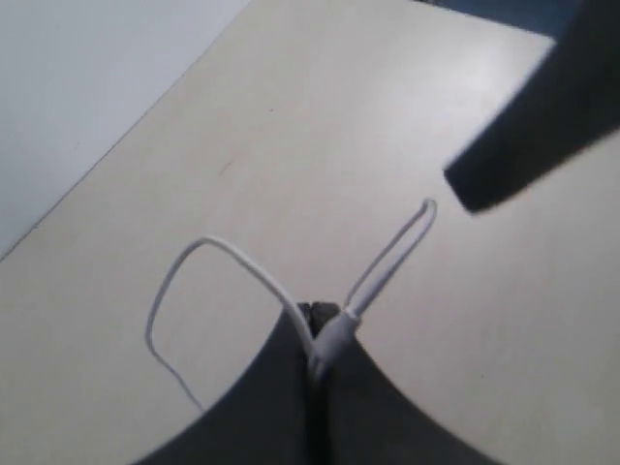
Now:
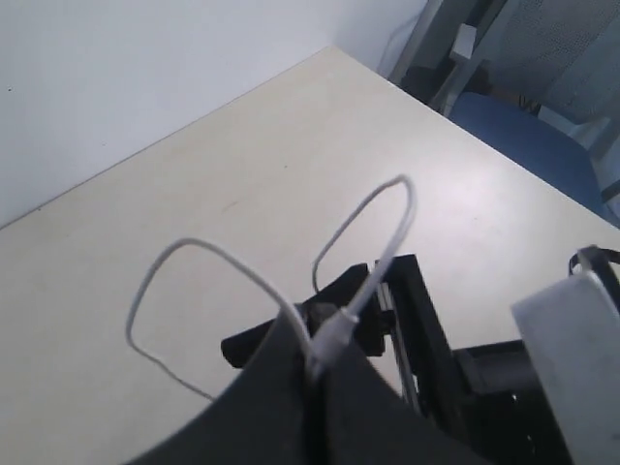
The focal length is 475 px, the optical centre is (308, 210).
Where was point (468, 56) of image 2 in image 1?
out of view
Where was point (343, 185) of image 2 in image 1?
[341, 110]
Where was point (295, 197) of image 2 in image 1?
[294, 137]
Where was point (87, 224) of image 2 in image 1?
[90, 226]
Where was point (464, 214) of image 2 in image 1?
[478, 102]
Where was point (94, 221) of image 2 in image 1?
[96, 221]
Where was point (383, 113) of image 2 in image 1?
[364, 22]
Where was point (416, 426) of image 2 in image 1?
on the gripper
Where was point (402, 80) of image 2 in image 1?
out of view
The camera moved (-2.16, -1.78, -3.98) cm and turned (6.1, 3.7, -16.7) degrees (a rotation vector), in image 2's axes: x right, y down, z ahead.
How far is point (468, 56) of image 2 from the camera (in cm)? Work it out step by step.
In image 1: out of view, so can't triangulate
Depth ~ 120.7 cm
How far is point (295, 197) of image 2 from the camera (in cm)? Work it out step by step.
In image 1: (294, 137)
Lens distortion: small
Without the rotation = (294, 137) rotated by (-6.1, -3.7, 16.7) degrees = (278, 182)
Shift in x = 278 - 295 = -17 px
Pixels from centre = 278 - 308 = -30 px
Depth = (focal length * move right - pixels from centre * move ahead) / shift = (475 * (-2.16) - (-30) * (-3.98)) / (-17) = (-1026 - 119.4) / (-17) = -1145.4 / (-17) = 67.4 cm
